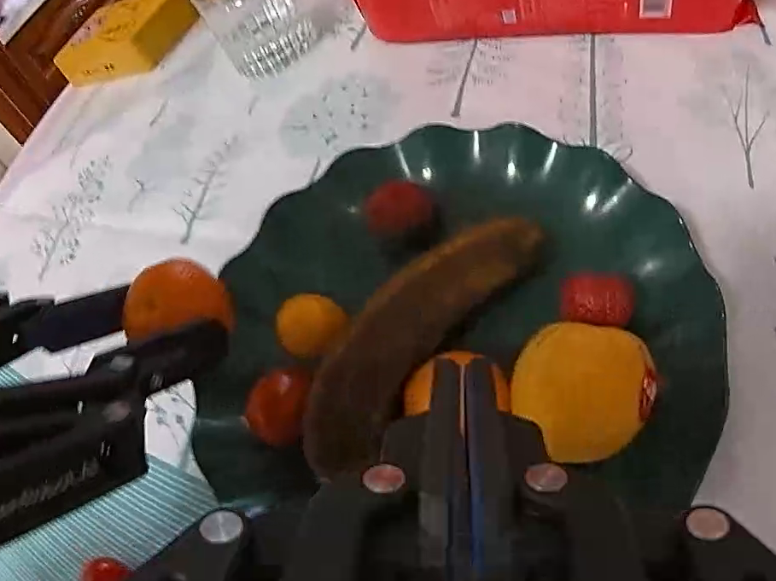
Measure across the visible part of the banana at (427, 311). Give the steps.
Physical size ~ 13.2 cm
Edge pixels: (305, 458), (506, 217)
Apparent size = sqrt((506 - 305)**2 + (458 - 217)**2) = 314 px
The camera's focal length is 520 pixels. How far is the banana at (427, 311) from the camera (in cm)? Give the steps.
Depth = focal length * physical size / apparent size = 520 * 13.2 / 314 = 21.9 cm
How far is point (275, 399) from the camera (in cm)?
20.5
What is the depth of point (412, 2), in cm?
33.1
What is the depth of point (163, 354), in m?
0.142
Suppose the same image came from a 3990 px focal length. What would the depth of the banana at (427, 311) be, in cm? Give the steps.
Depth = focal length * physical size / apparent size = 3990 * 13.2 / 314 = 167.7 cm
